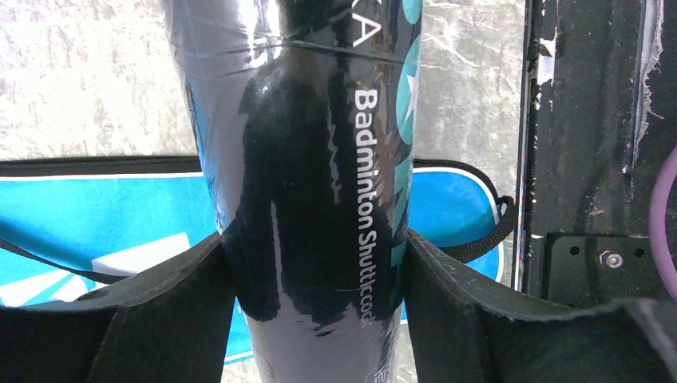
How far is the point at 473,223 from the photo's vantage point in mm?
227

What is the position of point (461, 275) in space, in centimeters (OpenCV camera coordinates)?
(3.3, 2.2, 9.2)

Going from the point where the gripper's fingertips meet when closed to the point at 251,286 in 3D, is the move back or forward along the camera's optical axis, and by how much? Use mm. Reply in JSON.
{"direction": "back", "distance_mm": 43}

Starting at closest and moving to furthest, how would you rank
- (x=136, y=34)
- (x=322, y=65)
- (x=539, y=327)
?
(x=539, y=327) < (x=322, y=65) < (x=136, y=34)

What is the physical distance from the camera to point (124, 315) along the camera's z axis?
0.065 metres

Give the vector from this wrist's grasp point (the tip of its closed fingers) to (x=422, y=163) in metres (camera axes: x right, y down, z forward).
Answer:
(0.063, -0.038, 0.083)

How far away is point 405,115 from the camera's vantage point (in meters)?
0.088

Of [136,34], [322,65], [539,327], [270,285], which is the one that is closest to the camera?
[539,327]

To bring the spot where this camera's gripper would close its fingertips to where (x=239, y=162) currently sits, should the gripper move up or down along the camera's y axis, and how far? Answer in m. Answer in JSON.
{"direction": "up", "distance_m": 0.025}

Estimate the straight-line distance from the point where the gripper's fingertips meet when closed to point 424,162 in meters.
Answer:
0.115

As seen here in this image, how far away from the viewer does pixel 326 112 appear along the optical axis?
77 millimetres

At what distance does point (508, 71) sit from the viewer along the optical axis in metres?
0.235

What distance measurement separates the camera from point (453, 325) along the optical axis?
0.085 m

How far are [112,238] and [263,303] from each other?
215 millimetres

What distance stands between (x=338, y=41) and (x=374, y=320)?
86mm

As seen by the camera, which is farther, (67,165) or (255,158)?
(67,165)

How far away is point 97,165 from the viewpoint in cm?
26.0

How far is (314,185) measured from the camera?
0.085 meters

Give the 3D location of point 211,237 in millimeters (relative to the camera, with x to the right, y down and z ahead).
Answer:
(-46, 16, 126)

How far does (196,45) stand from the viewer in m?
0.075

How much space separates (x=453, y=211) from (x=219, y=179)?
0.175 metres

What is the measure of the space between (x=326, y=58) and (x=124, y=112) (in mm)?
256

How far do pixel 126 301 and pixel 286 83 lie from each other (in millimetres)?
57

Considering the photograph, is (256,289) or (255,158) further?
(256,289)

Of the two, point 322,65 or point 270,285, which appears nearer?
point 322,65

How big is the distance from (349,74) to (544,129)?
21.3 cm

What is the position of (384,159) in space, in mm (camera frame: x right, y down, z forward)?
(12, -9, 88)
